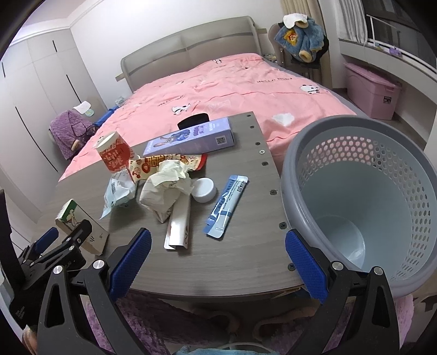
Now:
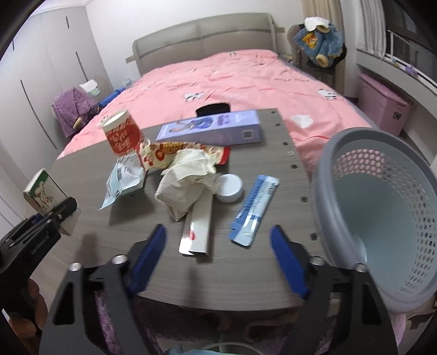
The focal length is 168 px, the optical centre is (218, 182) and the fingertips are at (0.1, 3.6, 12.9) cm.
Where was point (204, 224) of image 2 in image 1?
[181, 222]
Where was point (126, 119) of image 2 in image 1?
[116, 139]
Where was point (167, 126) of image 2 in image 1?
[152, 141]
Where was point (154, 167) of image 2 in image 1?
[142, 179]
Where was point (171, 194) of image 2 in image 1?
[150, 198]
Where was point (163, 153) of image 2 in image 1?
[149, 166]
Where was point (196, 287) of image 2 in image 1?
[178, 277]
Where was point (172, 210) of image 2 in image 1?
[157, 213]
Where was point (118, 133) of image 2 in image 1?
[110, 152]
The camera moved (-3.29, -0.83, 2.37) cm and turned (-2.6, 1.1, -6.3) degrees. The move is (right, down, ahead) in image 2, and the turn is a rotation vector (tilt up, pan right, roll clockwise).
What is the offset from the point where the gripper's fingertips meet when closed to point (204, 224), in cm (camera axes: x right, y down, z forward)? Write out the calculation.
In image 1: (181, 222)
Lens distortion: small
With the camera's turn undone = (181, 222) rotated by (2.6, -1.1, 6.3) degrees = (174, 210)
Shift in x = 174 - 204 = -30 px
Pixels from centre = 174 - 218 = -44 px
Depth = (focal length * move right - pixels from centre * move ahead) / shift = (168 * (-3.29) - (-44) * 2.37) / (-30) = (-552.72 - (-104.28)) / (-30) = -448.44 / (-30) = 14.9 cm
Right of the camera = (x - centre x) * depth / focal length = (204 - 218) * 14.9 / 168 = -1.2 cm
Down from the camera = (y - centre y) * depth / focal length = (224 - 182) * 14.9 / 168 = 3.7 cm
Offset = (right, down, depth) - fingertips = (-1.2, 3.7, 14.9) - (0.1, 3.6, 12.9) = (-1.3, 0.1, 2.0) cm
If I closed now, would that point be between the fingertips? no
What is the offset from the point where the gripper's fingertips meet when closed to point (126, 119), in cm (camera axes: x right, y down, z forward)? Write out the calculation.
In image 1: (116, 139)
Lens distortion: too large to triangulate
Depth ≈ 22.5 cm
Right of the camera ≈ -14.6 cm
Down from the camera ≈ -10.1 cm
Offset = (right, down, depth) - fingertips = (-14.6, -10.1, 22.5) - (0.1, 3.6, 12.9) = (-14.7, -13.7, 9.6) cm
If I closed now, would that point be between the fingertips? no
